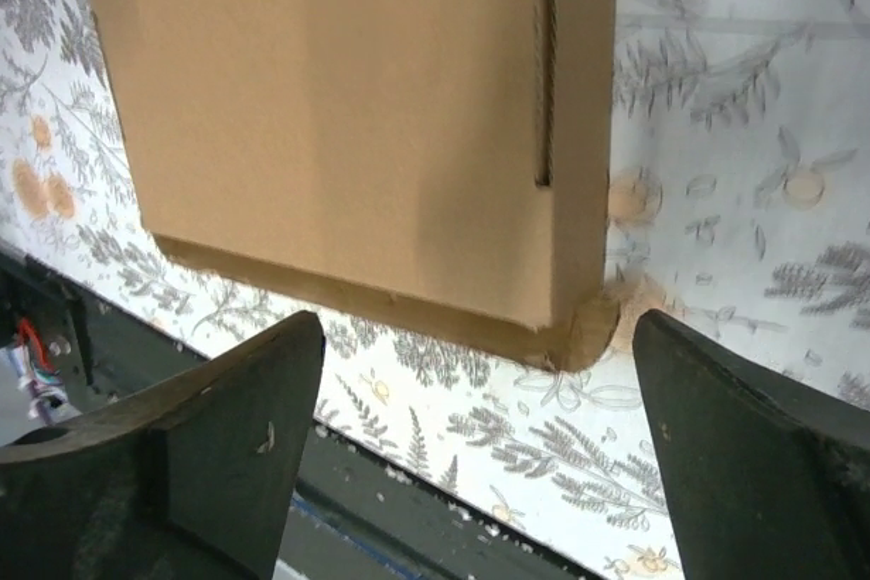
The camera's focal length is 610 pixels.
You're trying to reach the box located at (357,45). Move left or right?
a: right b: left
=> b
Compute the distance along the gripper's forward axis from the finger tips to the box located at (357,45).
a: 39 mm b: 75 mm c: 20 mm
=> b
